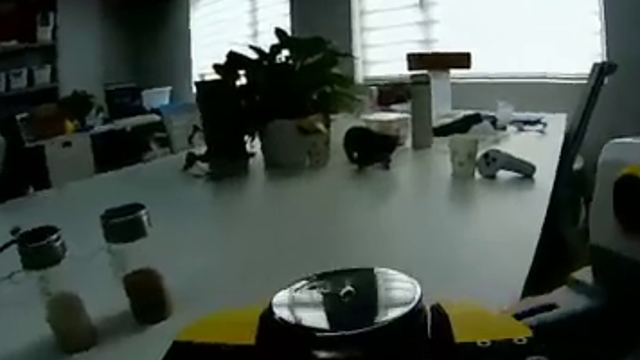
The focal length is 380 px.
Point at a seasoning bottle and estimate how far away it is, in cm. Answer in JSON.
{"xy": [123, 224], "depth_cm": 31.0}
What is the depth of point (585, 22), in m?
1.785
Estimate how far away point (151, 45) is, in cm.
448.3
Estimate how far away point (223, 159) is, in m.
1.129
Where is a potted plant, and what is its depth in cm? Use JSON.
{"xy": [292, 85], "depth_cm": 94.1}
